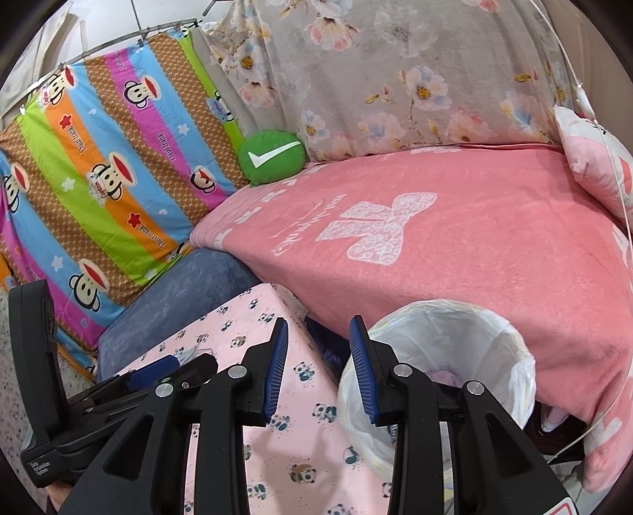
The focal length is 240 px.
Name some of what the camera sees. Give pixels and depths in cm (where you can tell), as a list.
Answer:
- cloth [300,436]: 26.4 cm
- striped monkey-print cover [110,178]
- bin [455,307]: 30.0 cm

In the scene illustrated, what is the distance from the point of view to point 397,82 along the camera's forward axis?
647 millimetres

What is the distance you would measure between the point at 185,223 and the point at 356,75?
3.193ft

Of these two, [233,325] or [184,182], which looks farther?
[184,182]

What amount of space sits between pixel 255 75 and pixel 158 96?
0.480 meters

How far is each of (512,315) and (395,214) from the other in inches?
13.44

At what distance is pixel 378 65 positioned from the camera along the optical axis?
0.627 meters

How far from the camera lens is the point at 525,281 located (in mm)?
258

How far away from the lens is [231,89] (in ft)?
3.167

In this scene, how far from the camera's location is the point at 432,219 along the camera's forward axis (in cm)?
45.4

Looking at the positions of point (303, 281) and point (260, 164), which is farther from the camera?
point (260, 164)

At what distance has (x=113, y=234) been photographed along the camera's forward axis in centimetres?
74.1

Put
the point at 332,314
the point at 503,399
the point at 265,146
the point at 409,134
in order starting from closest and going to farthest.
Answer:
the point at 503,399 < the point at 332,314 < the point at 409,134 < the point at 265,146

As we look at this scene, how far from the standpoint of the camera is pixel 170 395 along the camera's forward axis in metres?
0.063

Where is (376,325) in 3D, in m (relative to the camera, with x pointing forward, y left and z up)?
(0.335, -0.083, -0.083)

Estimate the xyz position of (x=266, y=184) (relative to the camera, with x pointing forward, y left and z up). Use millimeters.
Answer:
(1209, 271, 425)

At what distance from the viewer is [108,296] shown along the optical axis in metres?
0.760

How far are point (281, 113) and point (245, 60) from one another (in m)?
0.353
